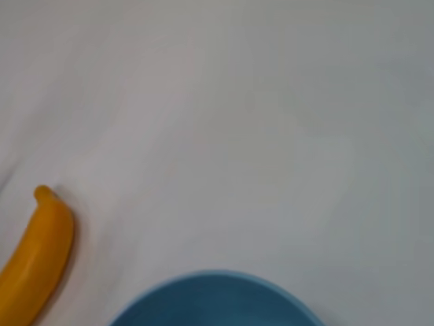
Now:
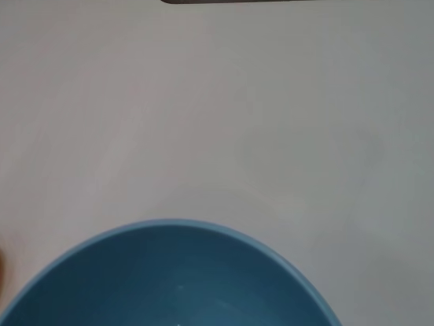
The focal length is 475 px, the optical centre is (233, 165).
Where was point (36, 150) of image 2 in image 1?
[91, 111]
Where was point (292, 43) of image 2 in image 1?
out of view
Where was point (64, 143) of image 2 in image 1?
[117, 104]
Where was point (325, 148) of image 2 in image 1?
[386, 103]
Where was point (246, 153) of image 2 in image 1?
[301, 110]
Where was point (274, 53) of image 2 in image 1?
[328, 0]
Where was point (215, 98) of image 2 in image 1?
[267, 52]
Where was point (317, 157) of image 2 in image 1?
[377, 113]
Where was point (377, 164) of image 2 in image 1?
out of view
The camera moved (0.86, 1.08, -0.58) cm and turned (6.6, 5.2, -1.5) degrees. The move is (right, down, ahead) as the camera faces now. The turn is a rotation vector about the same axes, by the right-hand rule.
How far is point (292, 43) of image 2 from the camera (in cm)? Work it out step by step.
Same point in image 1: out of view, so can't triangulate
Depth by eye ≈ 43.4 cm
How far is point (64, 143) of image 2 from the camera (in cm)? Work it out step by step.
Same point in image 1: (117, 104)
Lens distortion: small
With the camera's turn undone = (117, 104) rotated by (-6.6, -5.2, 1.5) degrees = (72, 155)
Parallax in y = 155 − 143 = 12 px
Pixels from centre = 155 − 165 = -10 px
Depth = (focal length × move down − pixels from centre × move ahead) / parallax = (475 × 1.08 − (-10) × (-0.58)) / 12 = (513 − 5.8) / 12 = 507.2 / 12 = 42.3 cm
